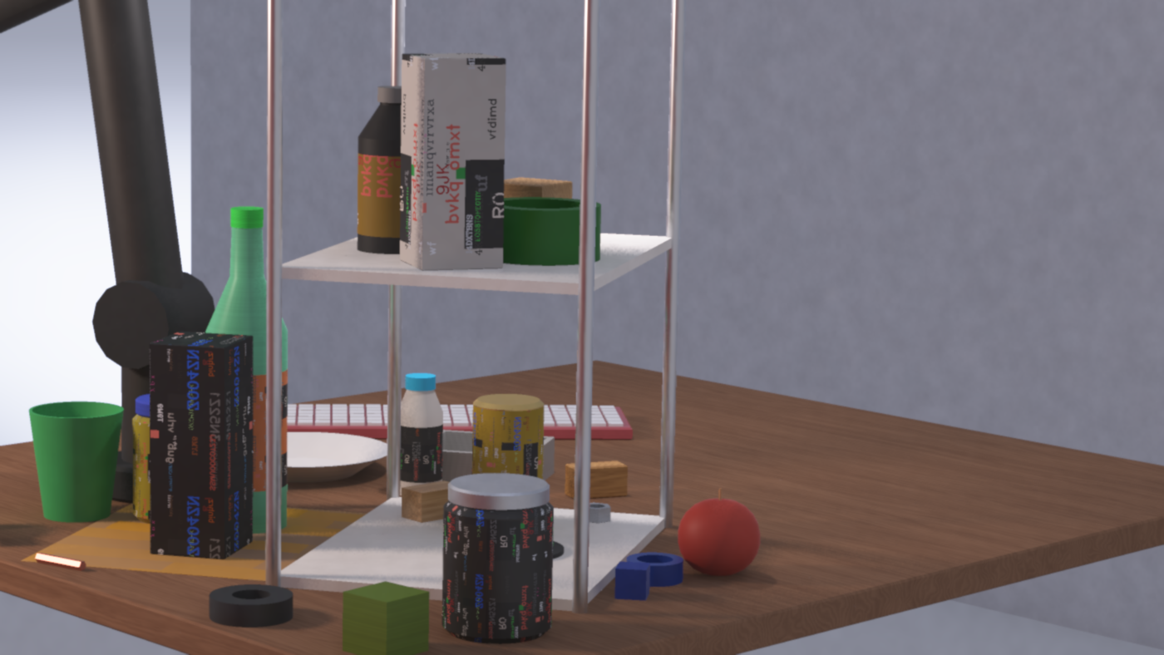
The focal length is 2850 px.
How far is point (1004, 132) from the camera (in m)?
6.059
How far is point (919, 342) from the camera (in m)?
6.274
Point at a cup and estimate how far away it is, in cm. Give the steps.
Pixel: (76, 458)
Edges: (36, 462), (116, 462)
Span in the image = 116 − 36 = 80 px
Physical span ≈ 7.5 cm
Distance from the camera = focal length × physical span ÷ span in the image = 2850 × 7.5 ÷ 80 = 267.2 cm
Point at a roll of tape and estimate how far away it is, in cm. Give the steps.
Pixel: (251, 605)
Edges: (209, 605), (293, 605)
Span in the image = 293 − 209 = 84 px
Physical span ≈ 6.8 cm
Distance from the camera = focal length × physical span ÷ span in the image = 2850 × 6.8 ÷ 84 = 230.7 cm
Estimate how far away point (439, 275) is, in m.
2.384
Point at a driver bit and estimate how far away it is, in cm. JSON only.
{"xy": [61, 561], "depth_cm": 250.9}
